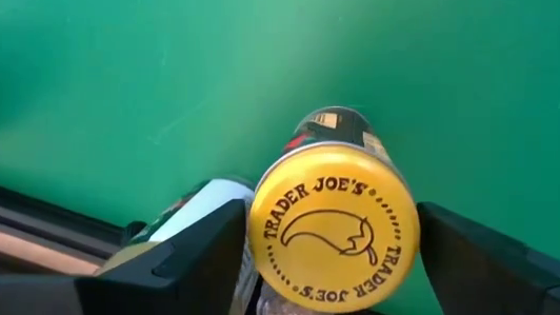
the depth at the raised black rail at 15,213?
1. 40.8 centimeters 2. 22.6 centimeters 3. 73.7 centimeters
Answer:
2.
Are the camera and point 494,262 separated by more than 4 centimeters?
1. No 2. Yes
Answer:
2.
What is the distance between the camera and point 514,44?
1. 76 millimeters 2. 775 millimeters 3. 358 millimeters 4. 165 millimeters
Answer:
4.
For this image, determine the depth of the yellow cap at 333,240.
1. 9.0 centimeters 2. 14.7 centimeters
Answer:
1.
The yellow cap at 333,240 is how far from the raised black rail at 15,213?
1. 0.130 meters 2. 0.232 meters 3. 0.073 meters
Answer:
2.
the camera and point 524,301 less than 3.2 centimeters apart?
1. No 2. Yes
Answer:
1.
